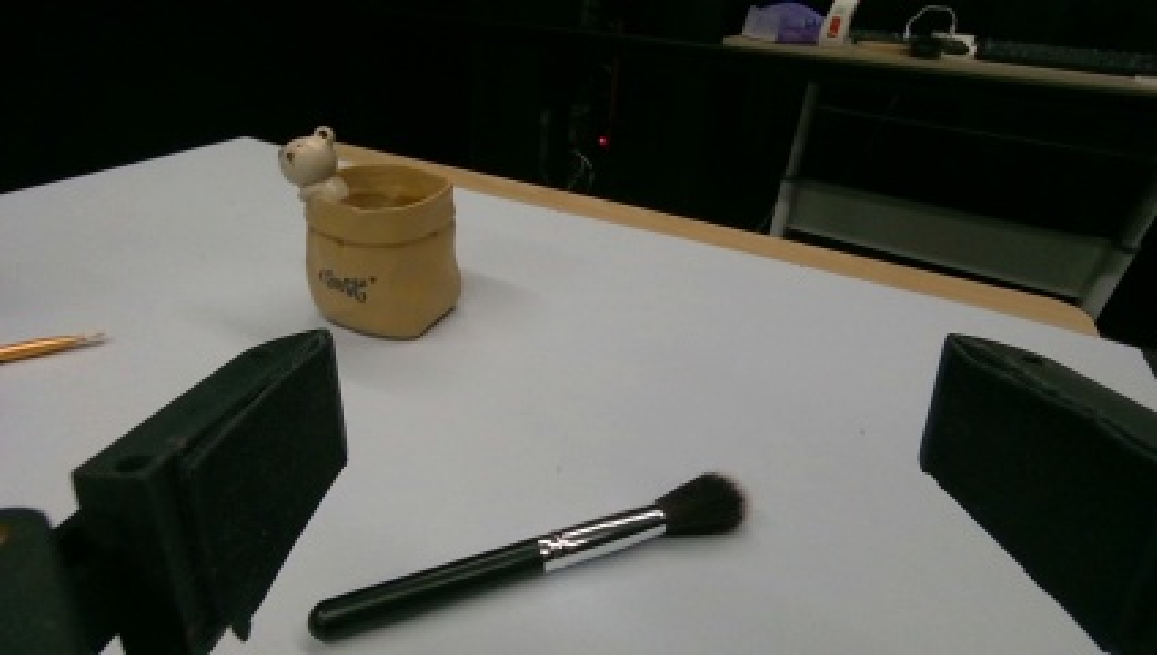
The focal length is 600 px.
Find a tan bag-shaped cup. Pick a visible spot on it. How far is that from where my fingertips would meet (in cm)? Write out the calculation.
Where the fingertips would meet: at (623, 361), depth ≈ 11.2 cm
Tan bag-shaped cup: at (380, 249), depth ≈ 29.6 cm
Forward = object depth − fingertip depth = 29.6 − 11.2 = 18.4 cm
Right of the fingertips ≈ -10.7 cm
Down from the fingertips ≈ -4.5 cm
Distance = √(forward² + right² + down²) = √(18.4² + (-10.7)² + (-4.5)²) = 21.8 cm
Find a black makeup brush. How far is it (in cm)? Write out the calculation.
Position in the image: (528, 560)
Opposite edges: (310, 612), (739, 496)
Size in pixels = √((739 − 310)² + (612 − 496)²) = 444 px
Real size ≈ 14.7 cm
Depth = focal length × real size / size in pixels = 600 × 14.7 / 444 = 19.9 cm
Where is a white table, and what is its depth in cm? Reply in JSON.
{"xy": [762, 397], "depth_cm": 29.6}
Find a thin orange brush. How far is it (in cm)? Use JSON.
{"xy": [47, 345], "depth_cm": 30.1}
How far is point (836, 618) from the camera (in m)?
0.195
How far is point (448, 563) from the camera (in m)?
0.195
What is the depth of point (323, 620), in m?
0.178
